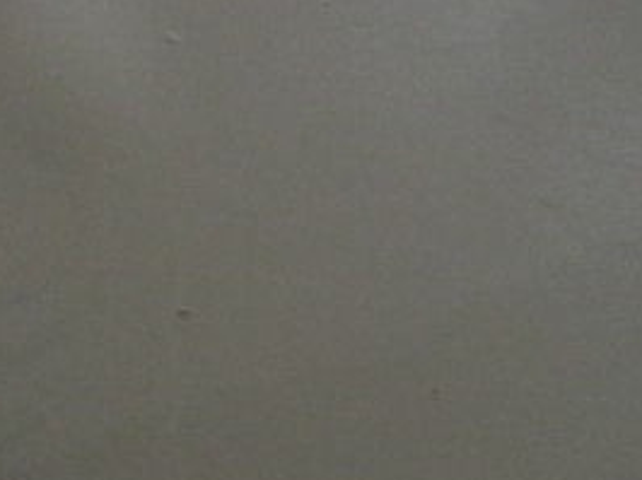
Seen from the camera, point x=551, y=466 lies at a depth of 29.2 cm.
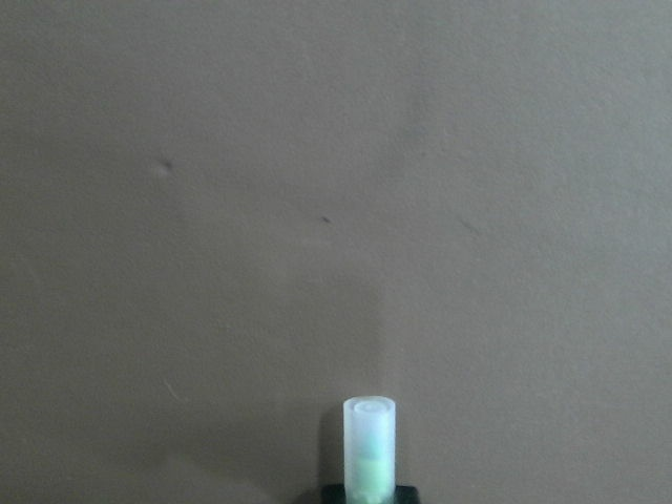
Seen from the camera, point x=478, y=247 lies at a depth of 15.4 cm.
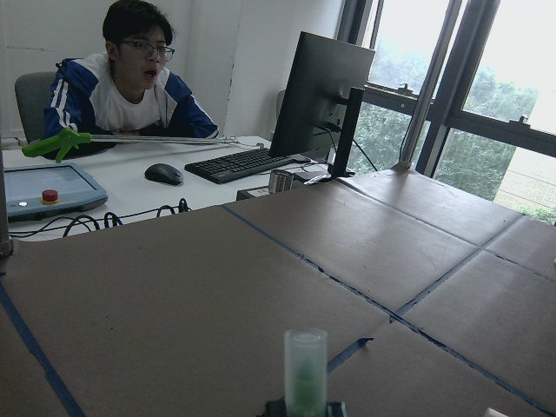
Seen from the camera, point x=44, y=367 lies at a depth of 38.9 cm.
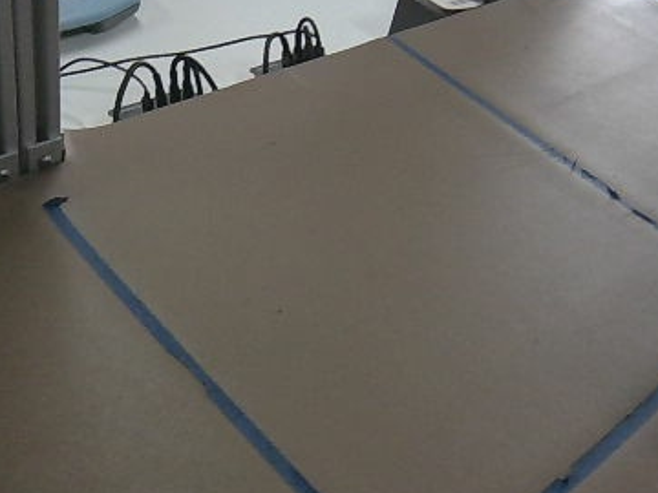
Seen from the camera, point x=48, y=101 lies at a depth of 54.3 cm.
